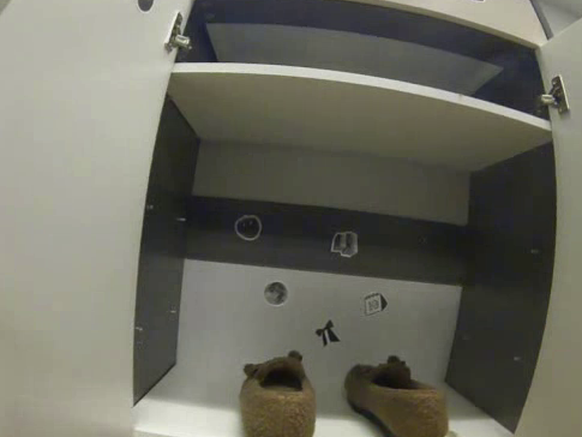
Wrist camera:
is pixel (291, 169) more distant from the lens than the white shoe cabinet at (357, 108)
Write 1 for yes and 0 for no.
1
The white shoe cabinet at (357, 108) to pixel (291, 169), how far?
roughly 241 mm
How far off is pixel (172, 46) from whoever took this picture?
roughly 390 mm
Going by depth from the camera, is pixel (202, 213) the nearer one relative to pixel (149, 411)? Write 1 for yes and 0 for no.
0
depth of pixel (307, 328)
roughly 636 mm
